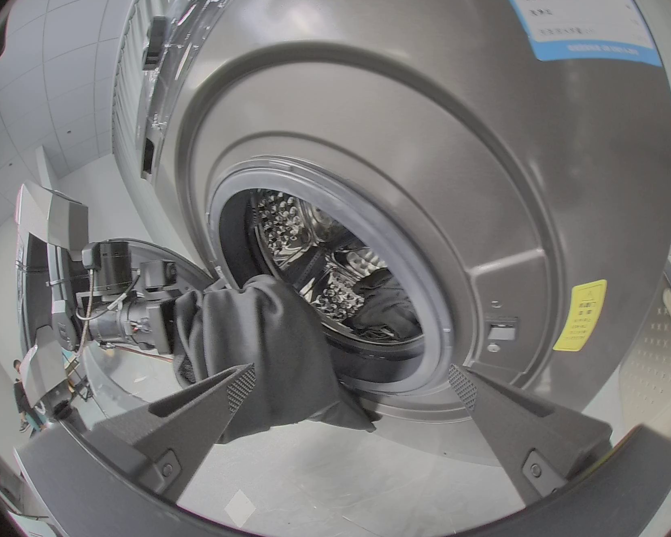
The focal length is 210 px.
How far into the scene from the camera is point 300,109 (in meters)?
0.100

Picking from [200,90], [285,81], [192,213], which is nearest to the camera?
[285,81]

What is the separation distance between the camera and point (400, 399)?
0.834ft

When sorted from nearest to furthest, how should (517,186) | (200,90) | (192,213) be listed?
(517,186), (200,90), (192,213)

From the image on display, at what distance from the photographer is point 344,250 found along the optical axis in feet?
1.878

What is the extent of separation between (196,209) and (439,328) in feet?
1.048

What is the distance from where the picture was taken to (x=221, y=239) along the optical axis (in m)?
0.252

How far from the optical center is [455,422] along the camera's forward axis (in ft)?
0.666

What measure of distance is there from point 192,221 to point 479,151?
35.5 cm

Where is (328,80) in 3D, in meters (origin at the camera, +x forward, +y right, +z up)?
(0.081, -0.005, 0.092)

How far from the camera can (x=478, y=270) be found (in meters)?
0.101

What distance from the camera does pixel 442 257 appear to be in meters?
0.110

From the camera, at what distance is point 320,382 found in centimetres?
20.4

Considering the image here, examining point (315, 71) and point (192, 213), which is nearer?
point (315, 71)

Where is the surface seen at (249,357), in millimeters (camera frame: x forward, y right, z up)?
(175, -77, -80)

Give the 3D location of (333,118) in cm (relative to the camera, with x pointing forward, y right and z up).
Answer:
(9.5, -0.2, 7.8)

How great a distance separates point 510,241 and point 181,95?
0.884ft

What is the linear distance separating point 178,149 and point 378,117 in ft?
0.759

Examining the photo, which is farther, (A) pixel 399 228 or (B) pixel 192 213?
(B) pixel 192 213

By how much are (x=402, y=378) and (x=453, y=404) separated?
7.0 centimetres

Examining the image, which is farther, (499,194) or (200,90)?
(200,90)

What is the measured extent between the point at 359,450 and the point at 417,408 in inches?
13.62

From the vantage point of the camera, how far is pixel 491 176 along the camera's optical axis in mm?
70
